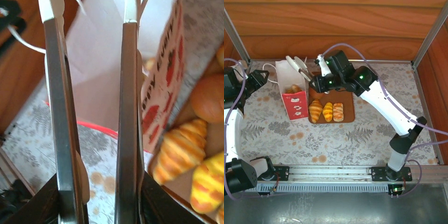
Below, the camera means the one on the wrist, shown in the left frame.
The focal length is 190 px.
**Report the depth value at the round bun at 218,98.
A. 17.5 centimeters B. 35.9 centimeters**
B. 35.9 centimeters

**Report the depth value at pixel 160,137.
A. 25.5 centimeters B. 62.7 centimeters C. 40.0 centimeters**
C. 40.0 centimeters

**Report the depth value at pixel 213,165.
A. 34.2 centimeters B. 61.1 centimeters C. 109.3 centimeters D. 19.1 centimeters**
A. 34.2 centimeters

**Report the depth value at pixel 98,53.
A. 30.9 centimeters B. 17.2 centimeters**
A. 30.9 centimeters

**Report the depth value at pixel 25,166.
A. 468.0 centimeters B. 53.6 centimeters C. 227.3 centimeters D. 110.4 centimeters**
B. 53.6 centimeters

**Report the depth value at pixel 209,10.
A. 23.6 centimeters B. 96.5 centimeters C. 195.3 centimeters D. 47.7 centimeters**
D. 47.7 centimeters

